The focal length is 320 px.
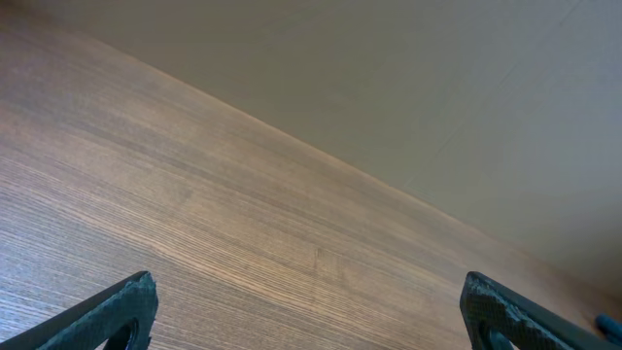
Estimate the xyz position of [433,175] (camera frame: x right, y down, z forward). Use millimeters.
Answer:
(246, 0, 634)

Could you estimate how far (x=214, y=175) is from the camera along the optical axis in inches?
15.98

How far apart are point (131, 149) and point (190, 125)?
11.5 cm

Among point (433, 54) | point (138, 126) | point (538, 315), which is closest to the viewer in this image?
point (538, 315)

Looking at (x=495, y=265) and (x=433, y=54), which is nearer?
(x=433, y=54)

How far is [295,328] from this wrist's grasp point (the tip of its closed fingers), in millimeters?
218

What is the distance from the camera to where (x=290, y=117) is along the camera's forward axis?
0.597 meters

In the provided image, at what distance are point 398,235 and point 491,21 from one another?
36.6 cm

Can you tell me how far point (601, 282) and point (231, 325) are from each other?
35.61 inches

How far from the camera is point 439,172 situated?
630mm

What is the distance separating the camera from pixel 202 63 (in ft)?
1.836

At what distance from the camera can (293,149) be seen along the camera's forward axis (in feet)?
1.890

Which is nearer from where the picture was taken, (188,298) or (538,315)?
(538,315)

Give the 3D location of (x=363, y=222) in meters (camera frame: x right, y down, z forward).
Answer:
(0.081, 0.072, 0.491)

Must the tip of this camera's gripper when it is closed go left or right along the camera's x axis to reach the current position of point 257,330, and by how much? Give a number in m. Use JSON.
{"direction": "left", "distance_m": 0.045}

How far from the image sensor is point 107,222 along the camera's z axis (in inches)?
10.97

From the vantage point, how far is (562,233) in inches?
26.86

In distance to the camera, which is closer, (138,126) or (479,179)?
(138,126)

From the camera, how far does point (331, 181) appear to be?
0.548 m

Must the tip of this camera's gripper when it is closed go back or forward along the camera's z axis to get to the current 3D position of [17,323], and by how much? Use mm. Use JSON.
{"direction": "forward", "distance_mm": 99}

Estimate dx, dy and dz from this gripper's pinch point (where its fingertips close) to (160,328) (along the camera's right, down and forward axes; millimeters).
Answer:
(-110, 79, 135)

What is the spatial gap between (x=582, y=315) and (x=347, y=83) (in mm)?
642

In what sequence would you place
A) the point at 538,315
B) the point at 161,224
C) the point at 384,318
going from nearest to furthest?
the point at 538,315 < the point at 161,224 < the point at 384,318

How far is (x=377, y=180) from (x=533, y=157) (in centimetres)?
29.7

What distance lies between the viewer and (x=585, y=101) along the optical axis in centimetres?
53.8

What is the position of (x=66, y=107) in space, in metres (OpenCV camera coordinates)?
(-0.292, -0.081, 0.372)

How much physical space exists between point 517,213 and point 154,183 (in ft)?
2.271
